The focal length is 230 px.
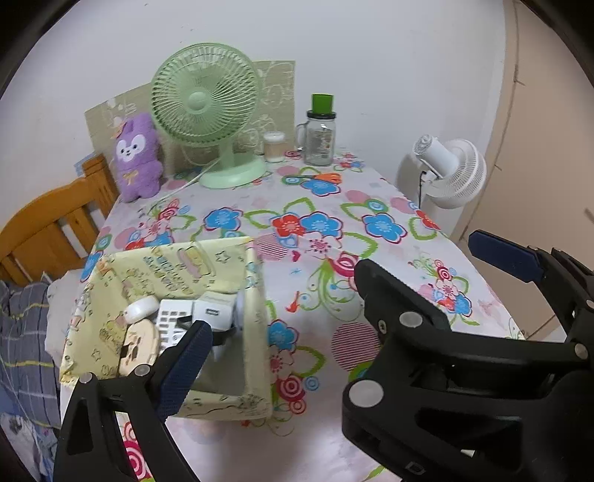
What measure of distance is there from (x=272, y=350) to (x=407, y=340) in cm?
20.4

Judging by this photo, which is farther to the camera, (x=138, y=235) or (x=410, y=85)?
(x=410, y=85)

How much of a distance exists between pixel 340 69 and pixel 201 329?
714mm

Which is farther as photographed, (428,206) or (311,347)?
(428,206)

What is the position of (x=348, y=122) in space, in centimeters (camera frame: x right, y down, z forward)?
(15.4, -43.3, 61.6)

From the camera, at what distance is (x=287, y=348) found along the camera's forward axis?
0.778ft

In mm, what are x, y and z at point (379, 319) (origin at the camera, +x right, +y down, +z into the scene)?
(28, 21, 75)

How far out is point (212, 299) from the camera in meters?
0.216

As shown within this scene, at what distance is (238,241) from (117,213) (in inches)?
18.10

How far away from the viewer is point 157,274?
0.723ft

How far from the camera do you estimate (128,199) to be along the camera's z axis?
45.0 cm

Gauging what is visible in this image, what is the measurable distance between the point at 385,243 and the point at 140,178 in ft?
1.818

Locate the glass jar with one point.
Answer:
(318, 136)

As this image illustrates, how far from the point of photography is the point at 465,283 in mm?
294

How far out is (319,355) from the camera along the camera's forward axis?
232 mm

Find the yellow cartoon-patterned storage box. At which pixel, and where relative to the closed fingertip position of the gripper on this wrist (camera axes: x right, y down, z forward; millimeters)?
(175,274), offset (-137, -17, 95)

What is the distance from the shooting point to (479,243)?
0.114 m

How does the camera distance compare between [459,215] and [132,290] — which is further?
[459,215]

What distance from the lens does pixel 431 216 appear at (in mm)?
1094
